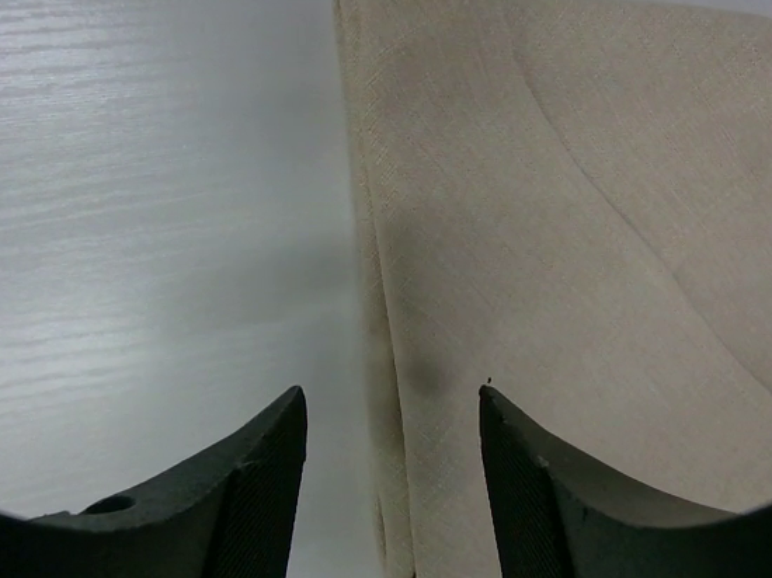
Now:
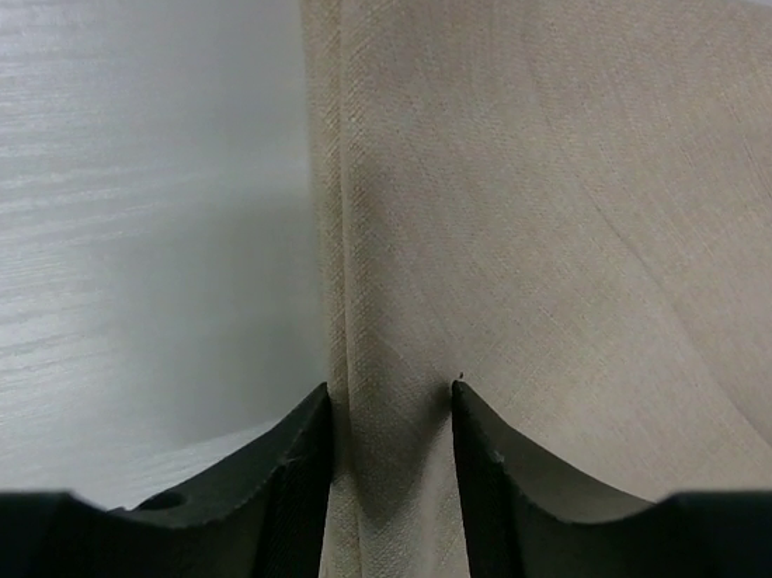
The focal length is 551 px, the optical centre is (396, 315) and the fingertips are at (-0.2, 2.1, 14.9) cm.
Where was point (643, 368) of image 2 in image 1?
[648, 329]
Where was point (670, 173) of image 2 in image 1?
[658, 158]
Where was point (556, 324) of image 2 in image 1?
[575, 292]
